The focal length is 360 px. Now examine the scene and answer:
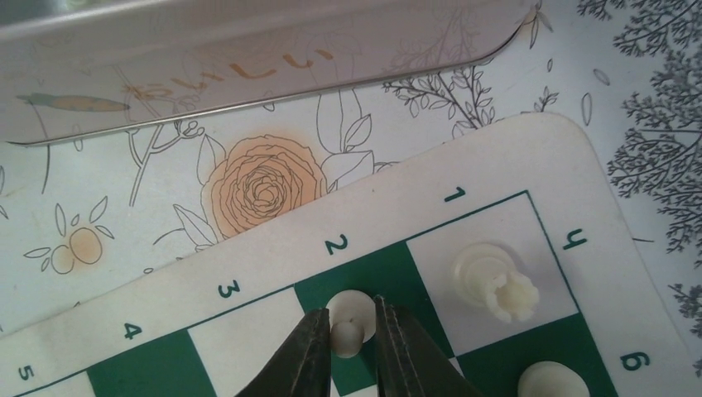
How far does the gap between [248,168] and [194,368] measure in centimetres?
6.6

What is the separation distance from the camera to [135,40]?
0.064 m

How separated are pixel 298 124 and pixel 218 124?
0.085 ft

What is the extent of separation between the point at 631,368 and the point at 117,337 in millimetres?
156

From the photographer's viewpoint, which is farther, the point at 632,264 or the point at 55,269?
the point at 55,269

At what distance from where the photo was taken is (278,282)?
0.110 metres

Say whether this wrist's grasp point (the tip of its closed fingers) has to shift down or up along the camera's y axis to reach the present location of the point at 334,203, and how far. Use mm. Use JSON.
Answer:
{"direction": "up", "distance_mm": 34}

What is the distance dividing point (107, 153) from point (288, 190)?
2.50 inches

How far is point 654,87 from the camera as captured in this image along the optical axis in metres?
0.098

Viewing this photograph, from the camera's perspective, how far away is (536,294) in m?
0.076

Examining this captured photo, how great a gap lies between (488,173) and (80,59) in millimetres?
100

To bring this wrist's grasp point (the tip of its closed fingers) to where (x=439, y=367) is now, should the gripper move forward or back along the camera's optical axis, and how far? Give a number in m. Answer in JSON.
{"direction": "back", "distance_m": 0.034}

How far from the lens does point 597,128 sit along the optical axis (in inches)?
3.93

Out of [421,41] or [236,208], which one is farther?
[236,208]

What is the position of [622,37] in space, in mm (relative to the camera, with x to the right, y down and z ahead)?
(76, -46, 99)

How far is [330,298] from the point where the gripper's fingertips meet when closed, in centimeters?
1.6

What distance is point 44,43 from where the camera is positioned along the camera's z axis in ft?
0.201

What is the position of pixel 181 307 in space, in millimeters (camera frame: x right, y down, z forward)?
(-55, 34, 113)

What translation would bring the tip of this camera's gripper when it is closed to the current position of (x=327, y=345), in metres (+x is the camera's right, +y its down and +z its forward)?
(-0.008, 0.002, -0.006)

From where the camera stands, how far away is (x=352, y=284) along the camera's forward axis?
10.7 cm

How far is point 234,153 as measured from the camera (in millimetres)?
112

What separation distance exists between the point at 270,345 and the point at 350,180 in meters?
0.057

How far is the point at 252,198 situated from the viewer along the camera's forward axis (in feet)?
0.365

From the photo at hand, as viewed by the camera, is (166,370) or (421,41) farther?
(166,370)

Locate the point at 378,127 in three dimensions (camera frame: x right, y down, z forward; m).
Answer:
(0.008, -0.022, 0.107)
